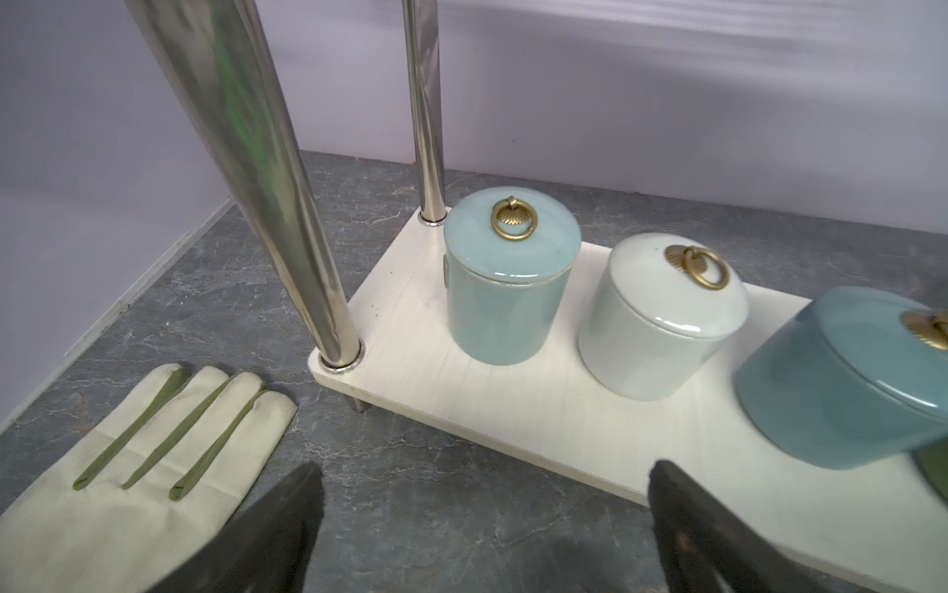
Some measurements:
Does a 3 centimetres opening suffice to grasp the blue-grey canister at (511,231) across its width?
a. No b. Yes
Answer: a
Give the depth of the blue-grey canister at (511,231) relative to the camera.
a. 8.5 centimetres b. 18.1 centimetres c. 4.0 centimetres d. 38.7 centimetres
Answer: b
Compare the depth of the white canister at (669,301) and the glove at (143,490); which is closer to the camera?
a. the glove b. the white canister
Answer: b
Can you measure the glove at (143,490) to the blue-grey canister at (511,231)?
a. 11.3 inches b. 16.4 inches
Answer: a
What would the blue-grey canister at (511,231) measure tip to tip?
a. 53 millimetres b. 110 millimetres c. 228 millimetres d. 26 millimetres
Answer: b
